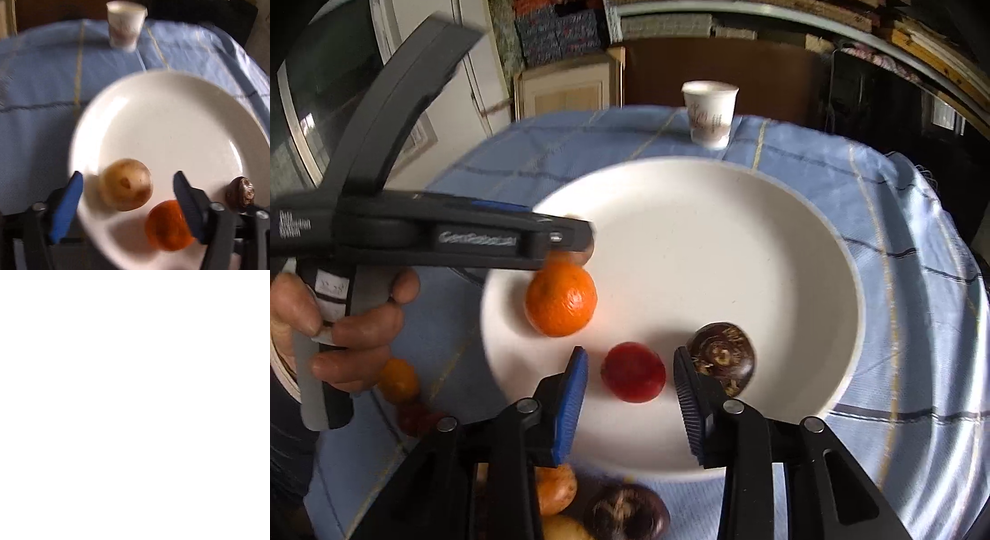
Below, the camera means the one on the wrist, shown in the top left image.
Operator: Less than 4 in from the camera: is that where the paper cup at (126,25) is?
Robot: No.
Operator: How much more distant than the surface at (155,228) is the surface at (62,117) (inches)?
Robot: Close to 3 in.
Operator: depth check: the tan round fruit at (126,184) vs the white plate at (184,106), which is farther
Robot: Probably the white plate.
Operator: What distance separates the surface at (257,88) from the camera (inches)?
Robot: About 12 in from the camera.
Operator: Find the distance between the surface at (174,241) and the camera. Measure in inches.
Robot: Somewhere near 4 in.
